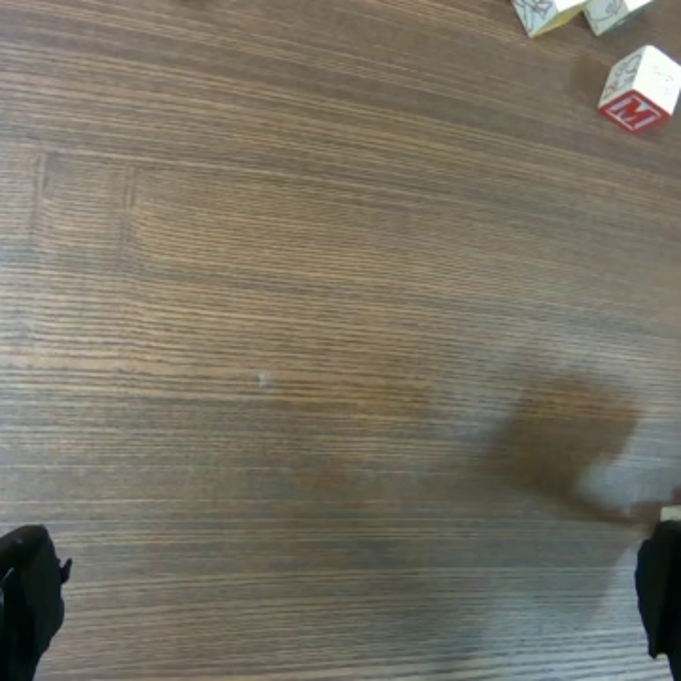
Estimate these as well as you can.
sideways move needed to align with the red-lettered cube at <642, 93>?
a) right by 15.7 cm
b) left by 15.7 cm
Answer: a
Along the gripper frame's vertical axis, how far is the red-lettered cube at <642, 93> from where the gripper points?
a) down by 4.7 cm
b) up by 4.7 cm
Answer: b
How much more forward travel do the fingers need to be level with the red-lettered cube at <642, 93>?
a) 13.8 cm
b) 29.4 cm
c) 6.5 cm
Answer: b
